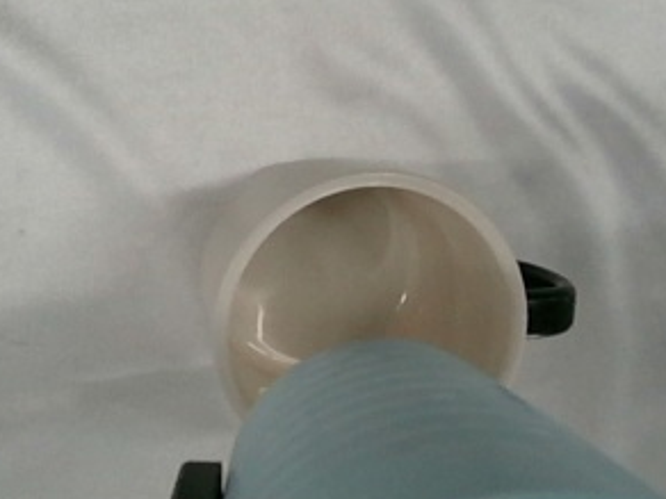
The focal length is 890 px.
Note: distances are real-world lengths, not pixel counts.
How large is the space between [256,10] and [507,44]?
0.325ft

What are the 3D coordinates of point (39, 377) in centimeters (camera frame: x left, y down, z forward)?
(11.0, 4.8, 32.7)

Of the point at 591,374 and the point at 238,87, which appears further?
the point at 591,374

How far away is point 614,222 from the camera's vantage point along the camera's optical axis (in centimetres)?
36.9

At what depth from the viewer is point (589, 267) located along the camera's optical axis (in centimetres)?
37.0

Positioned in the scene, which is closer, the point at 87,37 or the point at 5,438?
the point at 87,37

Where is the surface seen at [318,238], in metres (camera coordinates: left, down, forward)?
(0.006, -0.005, 0.336)

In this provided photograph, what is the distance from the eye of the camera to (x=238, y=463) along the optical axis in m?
0.155

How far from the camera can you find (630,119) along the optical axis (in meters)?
0.362

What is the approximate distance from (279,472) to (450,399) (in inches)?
1.31

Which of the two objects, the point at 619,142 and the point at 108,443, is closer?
the point at 108,443

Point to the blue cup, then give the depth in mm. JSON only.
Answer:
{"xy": [436, 495], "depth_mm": 105}

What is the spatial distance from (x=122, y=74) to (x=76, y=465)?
0.491ft

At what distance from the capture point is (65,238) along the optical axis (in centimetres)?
32.0

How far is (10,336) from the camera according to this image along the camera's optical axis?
322mm

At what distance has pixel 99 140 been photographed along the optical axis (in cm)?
31.6

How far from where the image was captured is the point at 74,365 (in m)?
0.329

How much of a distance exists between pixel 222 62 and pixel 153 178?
0.163 feet
